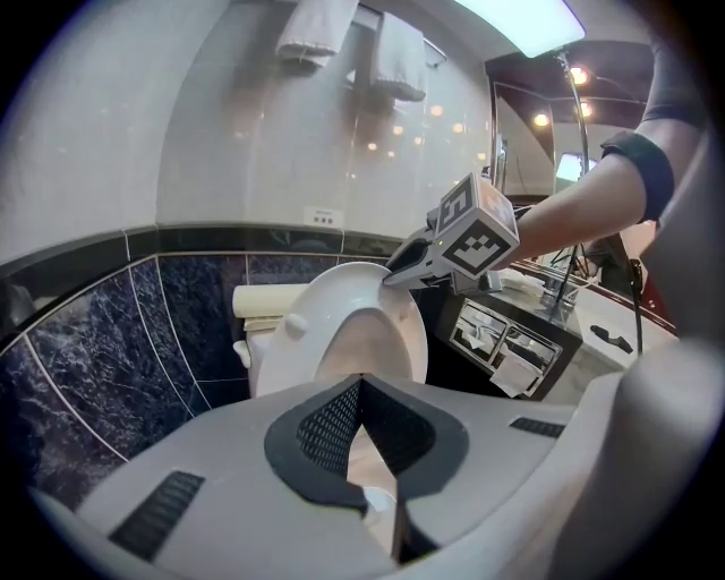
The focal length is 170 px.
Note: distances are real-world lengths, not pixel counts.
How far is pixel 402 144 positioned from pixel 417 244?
394mm

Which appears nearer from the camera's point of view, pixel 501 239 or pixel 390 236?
pixel 501 239

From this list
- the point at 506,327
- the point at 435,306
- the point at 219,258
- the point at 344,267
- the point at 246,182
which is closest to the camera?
the point at 344,267

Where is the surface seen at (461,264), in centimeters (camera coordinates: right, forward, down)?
(10.6, 16.1, -2.4)

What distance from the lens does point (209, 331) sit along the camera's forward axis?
1.211ft

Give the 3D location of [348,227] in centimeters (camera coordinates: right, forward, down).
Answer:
(-2.6, 44.3, -16.3)

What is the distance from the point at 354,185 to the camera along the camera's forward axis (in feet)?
1.332

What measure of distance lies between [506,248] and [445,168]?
575mm

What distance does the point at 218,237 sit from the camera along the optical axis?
0.312m

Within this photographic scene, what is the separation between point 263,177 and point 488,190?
0.409 metres

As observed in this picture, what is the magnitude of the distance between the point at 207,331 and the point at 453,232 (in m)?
0.566

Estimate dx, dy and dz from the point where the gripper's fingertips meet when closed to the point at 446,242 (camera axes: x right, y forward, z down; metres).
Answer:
(0.077, 0.042, -0.097)

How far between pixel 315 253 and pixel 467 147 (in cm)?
74.2

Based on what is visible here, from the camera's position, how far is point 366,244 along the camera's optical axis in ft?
1.581

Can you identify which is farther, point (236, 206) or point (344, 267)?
point (236, 206)

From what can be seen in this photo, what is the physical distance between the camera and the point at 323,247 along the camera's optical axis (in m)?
0.432

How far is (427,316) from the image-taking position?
25.11 inches

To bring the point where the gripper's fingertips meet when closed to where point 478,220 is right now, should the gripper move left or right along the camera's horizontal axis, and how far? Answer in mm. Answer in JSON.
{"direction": "right", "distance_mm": 93}

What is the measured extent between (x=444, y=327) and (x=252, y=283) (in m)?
0.617

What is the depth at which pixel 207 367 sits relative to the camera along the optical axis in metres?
0.395

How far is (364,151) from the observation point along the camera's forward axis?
1.247 ft

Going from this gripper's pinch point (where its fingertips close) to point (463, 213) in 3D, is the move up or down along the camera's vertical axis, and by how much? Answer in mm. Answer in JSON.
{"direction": "up", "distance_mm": 119}

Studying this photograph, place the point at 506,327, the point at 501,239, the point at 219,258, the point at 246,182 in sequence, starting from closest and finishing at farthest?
the point at 501,239, the point at 246,182, the point at 219,258, the point at 506,327

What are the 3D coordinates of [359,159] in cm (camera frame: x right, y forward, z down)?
(0.4, 38.5, -33.5)

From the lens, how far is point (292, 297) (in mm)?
376

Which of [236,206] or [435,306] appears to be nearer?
[236,206]

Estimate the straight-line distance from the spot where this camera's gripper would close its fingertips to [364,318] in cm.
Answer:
16.9
